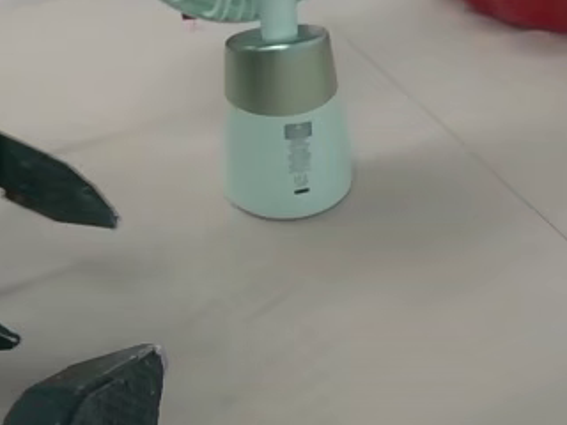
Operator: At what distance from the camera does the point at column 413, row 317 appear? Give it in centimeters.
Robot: 34.3
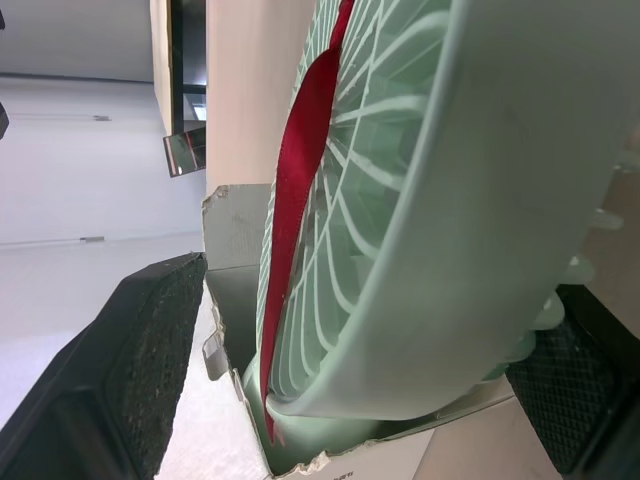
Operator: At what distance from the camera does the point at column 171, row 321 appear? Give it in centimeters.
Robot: 7.5
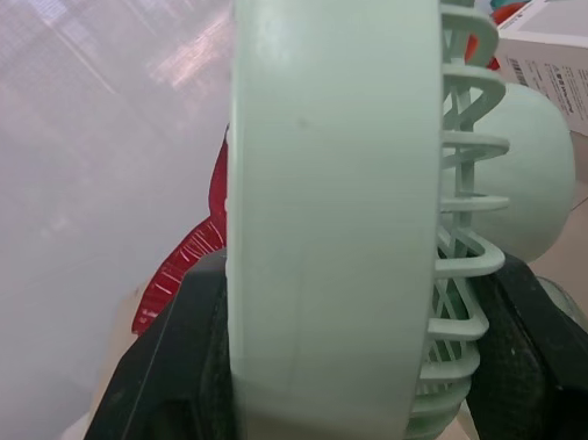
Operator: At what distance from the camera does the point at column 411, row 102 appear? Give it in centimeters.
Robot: 5.6
